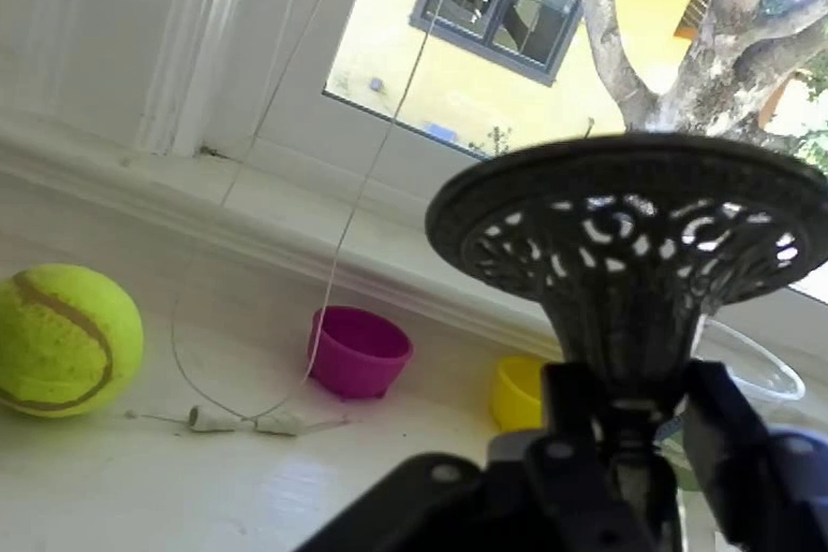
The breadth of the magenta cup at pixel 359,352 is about 59 millimeters.
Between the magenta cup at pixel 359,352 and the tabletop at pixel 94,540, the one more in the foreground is the tabletop.
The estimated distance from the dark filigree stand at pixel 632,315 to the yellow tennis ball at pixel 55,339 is 252 millimeters.
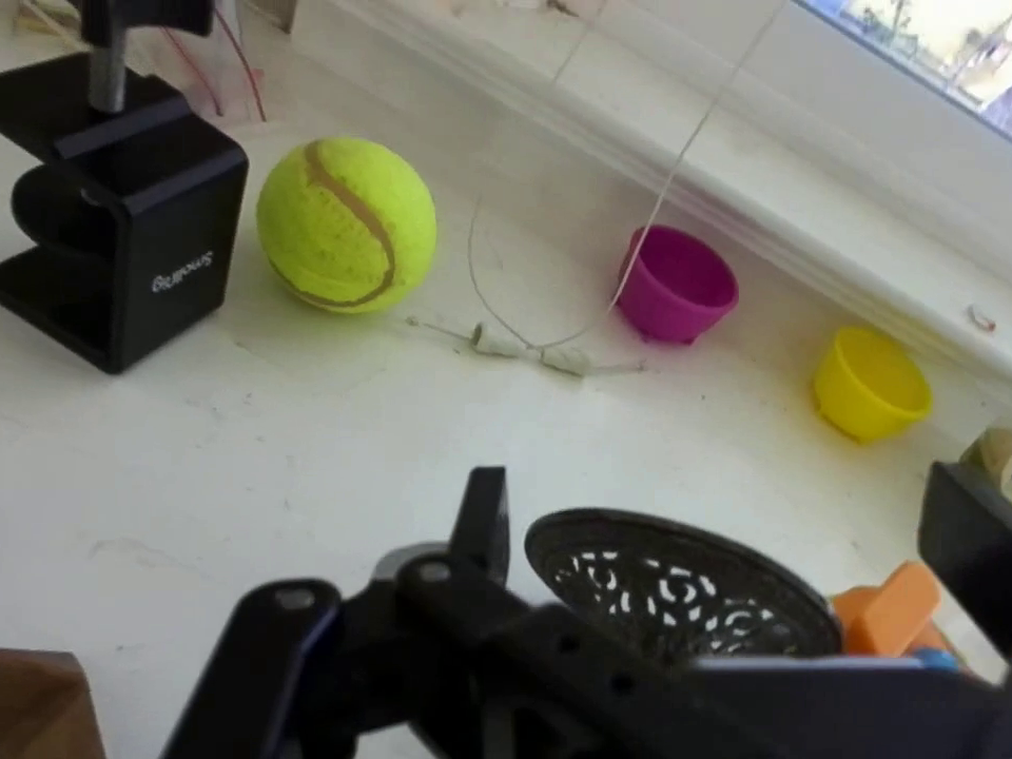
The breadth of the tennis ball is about 62 millimeters.
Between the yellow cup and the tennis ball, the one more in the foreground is the tennis ball.
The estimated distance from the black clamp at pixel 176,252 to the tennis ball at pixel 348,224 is 56 millimeters.
